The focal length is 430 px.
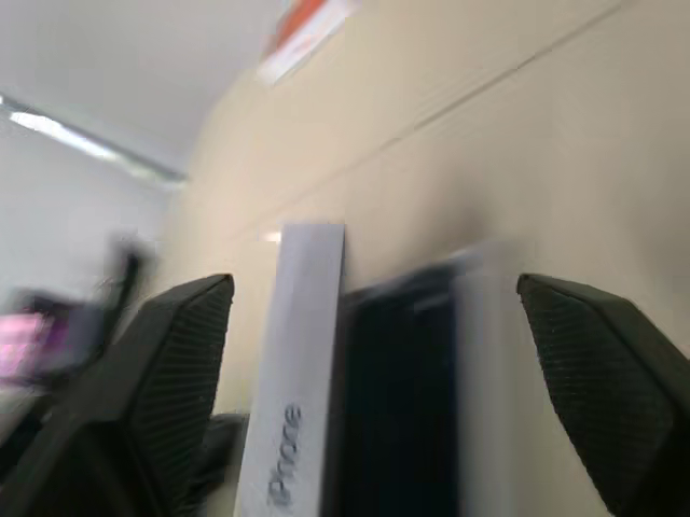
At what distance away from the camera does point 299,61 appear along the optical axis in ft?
1.750

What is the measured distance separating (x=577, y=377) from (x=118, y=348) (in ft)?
0.256

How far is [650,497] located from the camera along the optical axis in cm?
6.0

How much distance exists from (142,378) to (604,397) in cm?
7.1

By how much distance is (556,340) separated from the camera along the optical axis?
0.274 ft

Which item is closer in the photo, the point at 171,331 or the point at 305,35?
the point at 171,331

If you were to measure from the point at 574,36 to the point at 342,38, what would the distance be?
295 millimetres

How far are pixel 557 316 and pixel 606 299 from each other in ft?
0.036

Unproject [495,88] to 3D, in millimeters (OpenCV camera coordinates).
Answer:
(87, -95, 236)

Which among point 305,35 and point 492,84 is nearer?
point 492,84

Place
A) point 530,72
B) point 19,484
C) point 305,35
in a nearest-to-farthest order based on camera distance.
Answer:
point 19,484, point 530,72, point 305,35

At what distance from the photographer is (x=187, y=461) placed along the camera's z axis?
0.069 meters

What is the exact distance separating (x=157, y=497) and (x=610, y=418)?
0.070 m

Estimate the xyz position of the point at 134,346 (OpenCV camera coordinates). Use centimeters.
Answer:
(-3.1, 1.3, 6.4)

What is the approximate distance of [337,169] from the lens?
0.355 m

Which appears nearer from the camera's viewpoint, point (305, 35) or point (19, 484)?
point (19, 484)

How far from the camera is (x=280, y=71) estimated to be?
56.1 cm

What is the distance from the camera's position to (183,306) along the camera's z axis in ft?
0.237

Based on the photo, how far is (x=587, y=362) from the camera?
7.3 centimetres

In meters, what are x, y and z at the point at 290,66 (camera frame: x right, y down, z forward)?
(-0.063, -0.248, 0.547)

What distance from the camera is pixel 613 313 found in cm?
7.0

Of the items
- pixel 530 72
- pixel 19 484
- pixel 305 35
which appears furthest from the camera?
pixel 305 35
